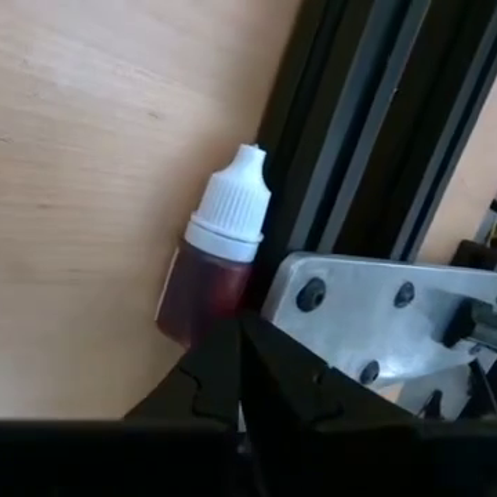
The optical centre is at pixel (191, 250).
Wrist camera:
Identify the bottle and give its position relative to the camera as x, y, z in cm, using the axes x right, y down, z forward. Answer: (0.3, 0.7, 10.9)
